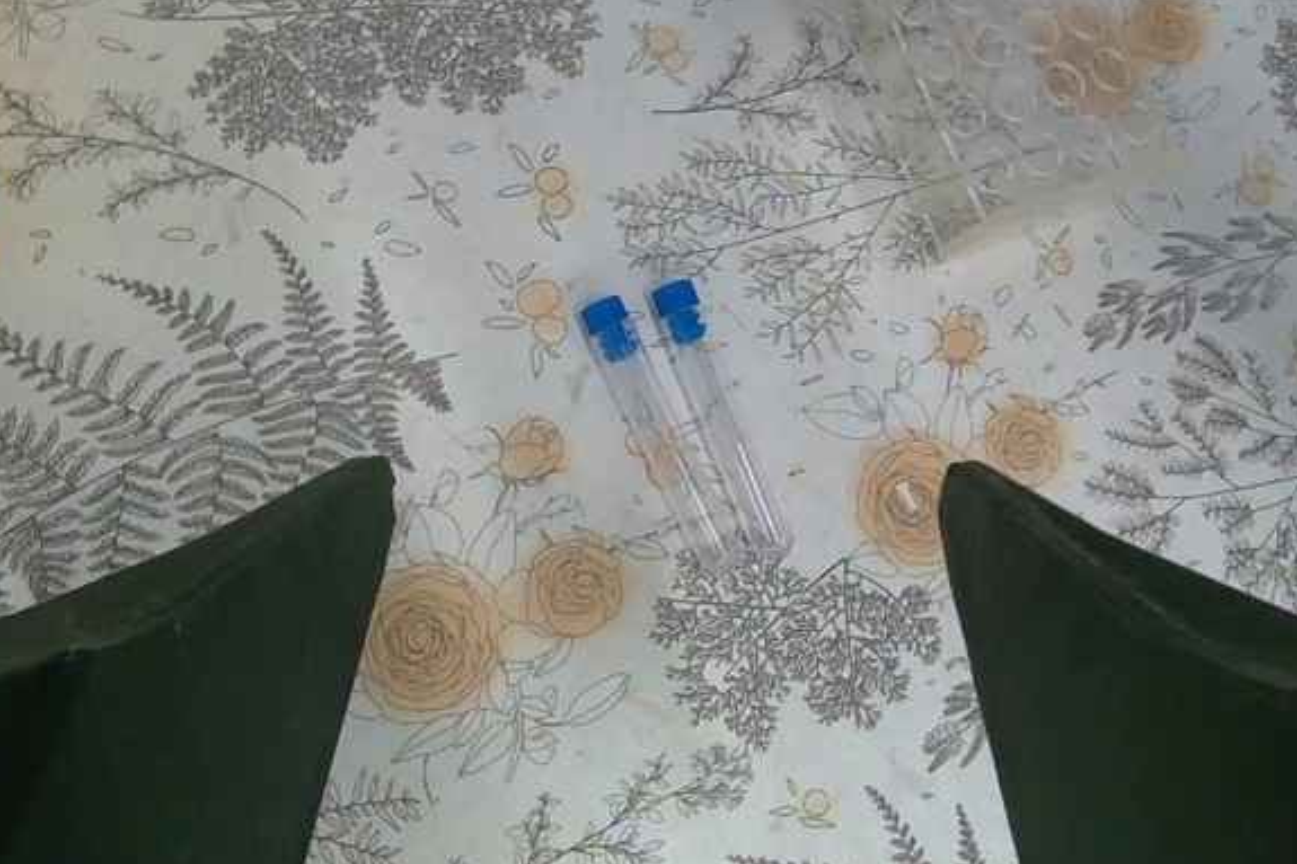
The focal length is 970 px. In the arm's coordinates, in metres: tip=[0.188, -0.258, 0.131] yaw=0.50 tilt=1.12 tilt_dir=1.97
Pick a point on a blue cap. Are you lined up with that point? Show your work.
Blue cap: at (675, 298)
Spot straight below the gripper: (575, 532)
Gap right in the picture ≈ 0.026 m
Gap up in the picture ≈ 0.067 m
Picture right, in the arm's axes = (cos(yaw), sin(yaw)) = (cos(0.50), sin(0.50)) = (0.878, 0.479)
Picture up, in the arm's axes = (-sin(yaw), cos(yaw)) = (-0.479, 0.878)
Move = gap right × picture right + gap up × picture up = 0.026 × (0.878, 0.479) + 0.067 × (-0.479, 0.878) = (-0.009, 0.071) m
New position = tip + move = (0.188, -0.258) + (-0.009, 0.071) = (0.179, -0.187) m
Length of the move = √((-0.009)² + 0.071²) = 0.072 m
Lined up (within 0.02 m)? 0.072 ≥ 0.02, so no
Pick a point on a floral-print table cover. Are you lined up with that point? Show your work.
Floral-print table cover: at (416, 80)
Spot straight below the gripper: (575, 532)
Gap right in the picture ≈ -0.052 m
Gap up in the picture ≈ 0.132 m
Picture right, in the arm's axes = (cos(yaw), sin(yaw)) = (cos(0.50), sin(0.50)) = (0.878, 0.479)
Picture up, in the arm's axes = (-sin(yaw), cos(yaw)) = (-0.479, 0.878)
Move = gap right × picture right + gap up × picture up = -0.052 × (0.878, 0.479) + 0.132 × (-0.479, 0.878) = (-0.109, 0.091) m
New position = tip + move = (0.188, -0.258) + (-0.109, 0.091) = (0.079, -0.167) m
Length of the move = √((-0.109)² + 0.091²) = 0.142 m
Lined up (within 0.02 m)? 0.142 ≥ 0.02, so no
